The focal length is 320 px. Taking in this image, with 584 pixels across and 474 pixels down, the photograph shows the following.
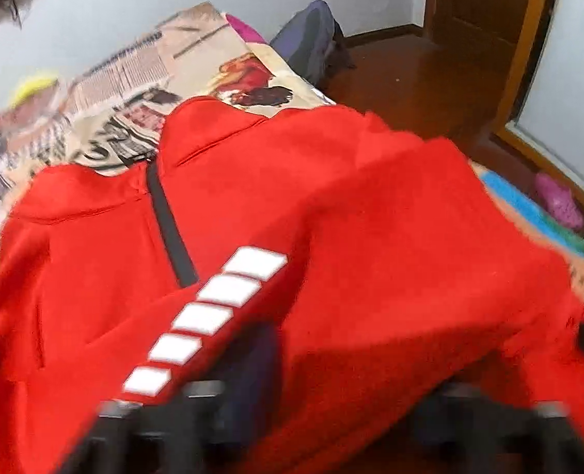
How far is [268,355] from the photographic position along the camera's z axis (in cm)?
9.0

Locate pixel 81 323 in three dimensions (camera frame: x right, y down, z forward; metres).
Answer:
(-0.128, 0.049, 0.154)

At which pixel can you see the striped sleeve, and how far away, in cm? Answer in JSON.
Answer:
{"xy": [208, 316], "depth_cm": 9.8}

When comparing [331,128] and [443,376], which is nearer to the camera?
[443,376]

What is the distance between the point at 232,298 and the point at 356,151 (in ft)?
0.370

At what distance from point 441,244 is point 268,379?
0.281 ft

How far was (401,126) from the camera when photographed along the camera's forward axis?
1.097 metres

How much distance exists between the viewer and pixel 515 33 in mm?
1040

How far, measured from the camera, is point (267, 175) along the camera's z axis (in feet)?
0.559

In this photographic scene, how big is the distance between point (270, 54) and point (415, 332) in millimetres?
580

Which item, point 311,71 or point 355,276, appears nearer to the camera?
point 355,276

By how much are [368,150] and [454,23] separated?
187.2cm

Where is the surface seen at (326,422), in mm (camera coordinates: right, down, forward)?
(9, 54, 81)

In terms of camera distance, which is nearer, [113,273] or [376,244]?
[376,244]

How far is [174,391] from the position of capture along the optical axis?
7.7 centimetres

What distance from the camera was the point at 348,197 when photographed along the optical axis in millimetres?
131

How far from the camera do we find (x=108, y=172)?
281 millimetres

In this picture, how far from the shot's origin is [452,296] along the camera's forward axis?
0.335ft
